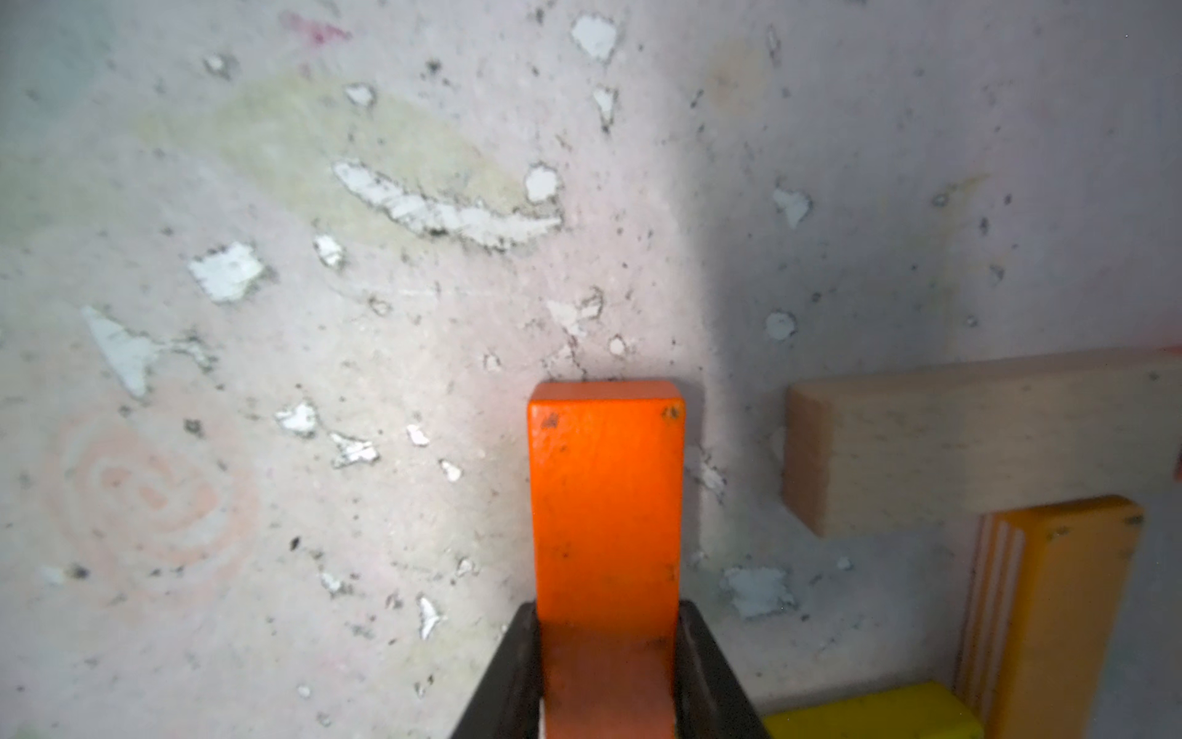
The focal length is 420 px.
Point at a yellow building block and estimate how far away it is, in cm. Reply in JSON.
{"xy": [921, 712], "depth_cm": 11.4}
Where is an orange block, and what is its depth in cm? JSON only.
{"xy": [605, 429], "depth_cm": 7.5}
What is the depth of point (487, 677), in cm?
7.1
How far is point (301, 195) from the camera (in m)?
0.074
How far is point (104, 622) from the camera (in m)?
0.086
